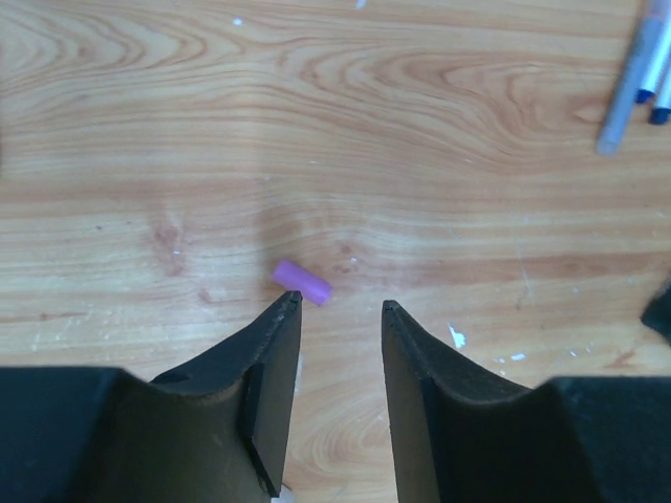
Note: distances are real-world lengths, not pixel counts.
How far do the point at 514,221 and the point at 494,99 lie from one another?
7.1 centimetres

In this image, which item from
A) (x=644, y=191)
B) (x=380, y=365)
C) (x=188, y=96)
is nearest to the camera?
(x=188, y=96)

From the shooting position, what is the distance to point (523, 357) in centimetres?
24.8

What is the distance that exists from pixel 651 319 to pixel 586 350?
0.045 metres

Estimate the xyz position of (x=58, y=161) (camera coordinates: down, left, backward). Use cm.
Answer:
(-4.5, 13.7, -19.5)

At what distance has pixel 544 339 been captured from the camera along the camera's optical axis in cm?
25.0

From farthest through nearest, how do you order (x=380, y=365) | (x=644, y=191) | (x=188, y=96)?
(x=644, y=191), (x=380, y=365), (x=188, y=96)

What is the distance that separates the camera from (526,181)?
9.38 inches

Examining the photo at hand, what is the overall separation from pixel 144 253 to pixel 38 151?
6.7 cm

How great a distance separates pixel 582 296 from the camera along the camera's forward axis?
251 mm

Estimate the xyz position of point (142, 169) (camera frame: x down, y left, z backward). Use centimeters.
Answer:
(-4.3, 9.9, -20.2)

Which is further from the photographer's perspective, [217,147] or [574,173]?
[574,173]

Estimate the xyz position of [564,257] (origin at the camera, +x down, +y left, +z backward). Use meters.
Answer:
(0.001, -0.135, -0.247)

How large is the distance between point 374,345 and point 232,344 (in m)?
0.145

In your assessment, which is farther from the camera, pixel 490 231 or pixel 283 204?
pixel 490 231

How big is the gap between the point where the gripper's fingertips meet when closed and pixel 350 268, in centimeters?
7.6

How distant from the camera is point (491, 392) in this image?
68mm

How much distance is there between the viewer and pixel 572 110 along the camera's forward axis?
0.239 metres

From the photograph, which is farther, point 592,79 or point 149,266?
point 592,79

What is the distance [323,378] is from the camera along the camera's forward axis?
227mm

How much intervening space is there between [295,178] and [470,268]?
112 millimetres

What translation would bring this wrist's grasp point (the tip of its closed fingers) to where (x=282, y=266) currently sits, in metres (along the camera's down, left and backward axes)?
(-0.012, 0.031, -0.067)

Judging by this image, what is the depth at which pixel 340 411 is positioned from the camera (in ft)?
0.757

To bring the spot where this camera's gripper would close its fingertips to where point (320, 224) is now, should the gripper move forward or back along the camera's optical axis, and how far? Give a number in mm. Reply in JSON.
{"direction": "forward", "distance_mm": 70}

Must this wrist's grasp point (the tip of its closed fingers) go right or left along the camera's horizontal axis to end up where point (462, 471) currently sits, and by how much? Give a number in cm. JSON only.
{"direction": "right", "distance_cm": 1.8}

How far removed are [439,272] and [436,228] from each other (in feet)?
0.083

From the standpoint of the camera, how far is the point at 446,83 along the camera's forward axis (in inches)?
8.84
